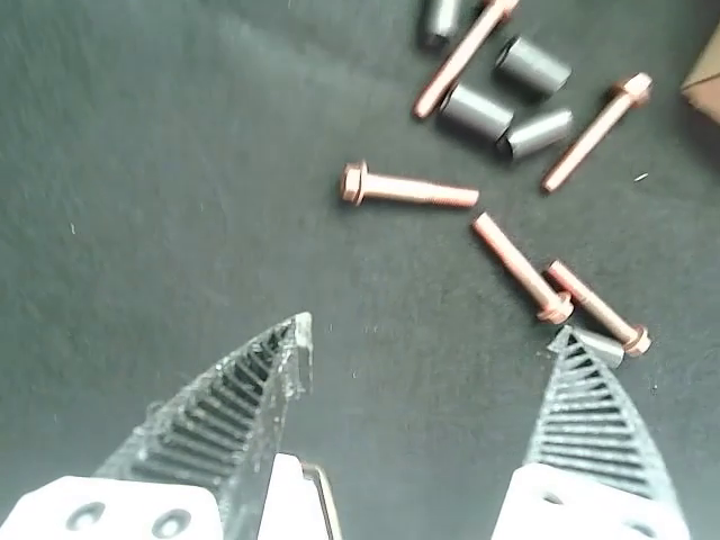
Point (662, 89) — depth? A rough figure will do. I'd estimate 11in.
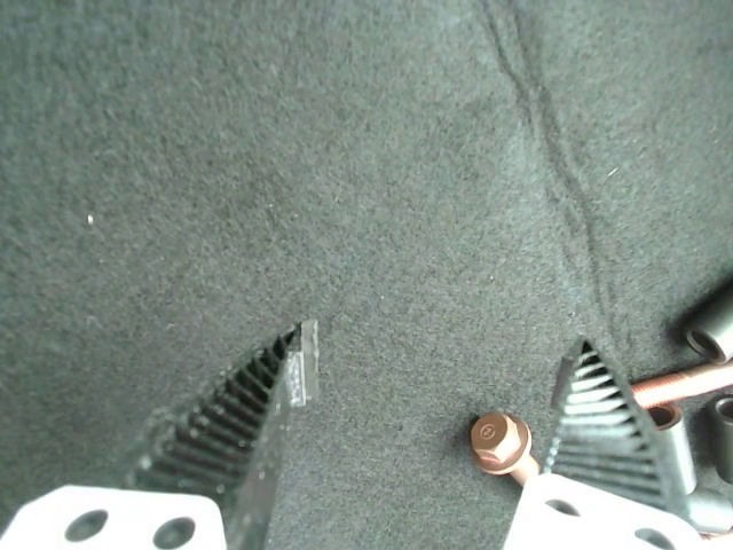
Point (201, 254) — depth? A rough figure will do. I'd estimate 6in.
